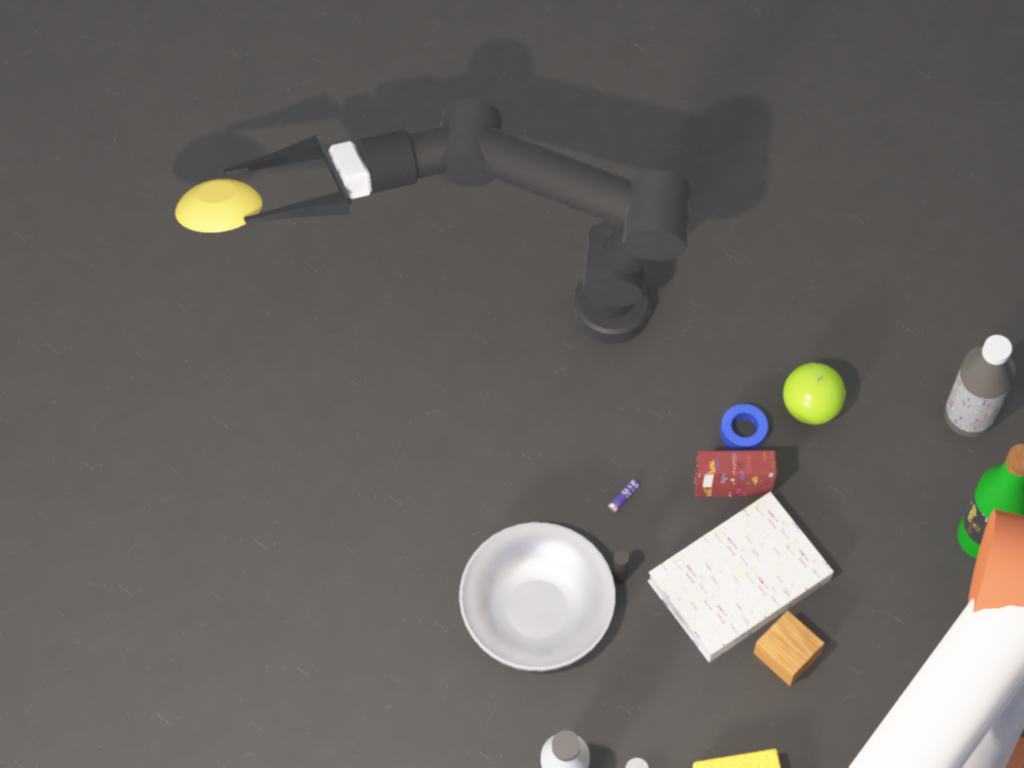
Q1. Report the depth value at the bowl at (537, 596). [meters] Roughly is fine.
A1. 2.6 metres

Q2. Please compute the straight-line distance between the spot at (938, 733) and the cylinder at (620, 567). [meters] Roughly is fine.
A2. 0.6 metres

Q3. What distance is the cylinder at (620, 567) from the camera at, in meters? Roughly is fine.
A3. 2.6 metres

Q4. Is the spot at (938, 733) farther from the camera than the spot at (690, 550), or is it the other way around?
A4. the spot at (690, 550)

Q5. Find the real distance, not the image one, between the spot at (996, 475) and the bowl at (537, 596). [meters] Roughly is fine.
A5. 0.5 metres

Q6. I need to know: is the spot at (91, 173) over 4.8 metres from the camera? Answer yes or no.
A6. no

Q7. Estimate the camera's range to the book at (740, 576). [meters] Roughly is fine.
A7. 2.6 metres

